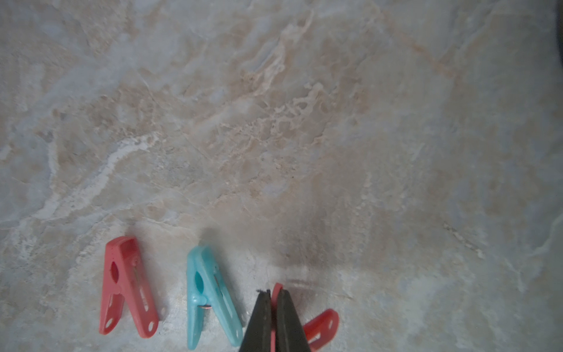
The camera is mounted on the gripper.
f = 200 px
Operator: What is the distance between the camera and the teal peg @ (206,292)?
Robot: 106 mm
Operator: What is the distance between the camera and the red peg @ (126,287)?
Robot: 110 mm
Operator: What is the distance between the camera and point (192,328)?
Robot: 111 mm
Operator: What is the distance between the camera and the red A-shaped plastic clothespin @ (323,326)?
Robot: 97 mm
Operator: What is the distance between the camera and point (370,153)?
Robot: 102 mm
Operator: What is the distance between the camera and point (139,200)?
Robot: 115 mm
